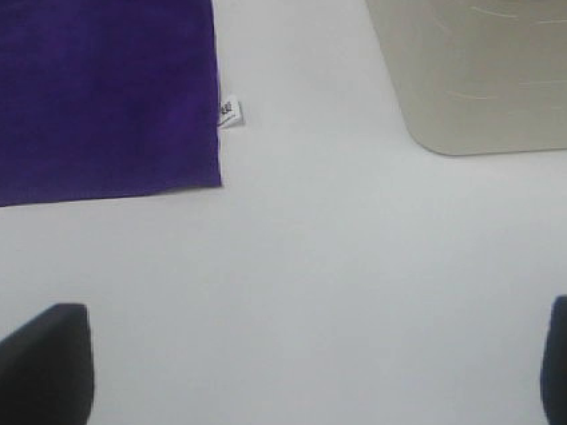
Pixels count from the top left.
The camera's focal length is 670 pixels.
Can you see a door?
no

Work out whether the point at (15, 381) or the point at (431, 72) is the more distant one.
The farther one is the point at (431, 72).

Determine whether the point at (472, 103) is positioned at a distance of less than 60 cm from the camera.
yes

